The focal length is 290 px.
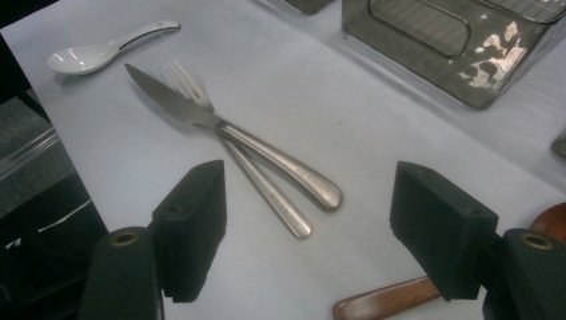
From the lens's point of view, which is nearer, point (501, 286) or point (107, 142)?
point (501, 286)

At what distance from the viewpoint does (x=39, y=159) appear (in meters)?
1.177

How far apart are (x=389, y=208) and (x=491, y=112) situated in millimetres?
114

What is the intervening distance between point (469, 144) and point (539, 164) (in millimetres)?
44

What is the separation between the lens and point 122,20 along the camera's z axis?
34.2 cm

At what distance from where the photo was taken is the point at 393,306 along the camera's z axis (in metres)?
0.163

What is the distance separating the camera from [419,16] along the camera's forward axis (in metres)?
0.205

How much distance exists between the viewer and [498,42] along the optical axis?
0.574 feet

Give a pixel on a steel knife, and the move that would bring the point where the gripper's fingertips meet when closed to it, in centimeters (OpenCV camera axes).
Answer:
[267,154], offset (-2.0, -1.4, 10.9)

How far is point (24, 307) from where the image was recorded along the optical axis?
0.696 ft

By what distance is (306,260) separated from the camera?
18.6 centimetres

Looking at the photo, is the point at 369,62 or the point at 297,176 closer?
the point at 297,176

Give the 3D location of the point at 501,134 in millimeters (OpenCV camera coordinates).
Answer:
(160, -20, 210)

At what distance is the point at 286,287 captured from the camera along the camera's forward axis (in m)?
0.180

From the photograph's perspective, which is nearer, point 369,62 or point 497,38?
point 497,38

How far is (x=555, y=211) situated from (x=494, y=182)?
1.33 inches

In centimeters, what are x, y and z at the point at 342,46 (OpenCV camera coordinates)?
(5.7, -10.9, 27.4)

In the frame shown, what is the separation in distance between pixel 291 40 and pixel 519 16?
0.181 m
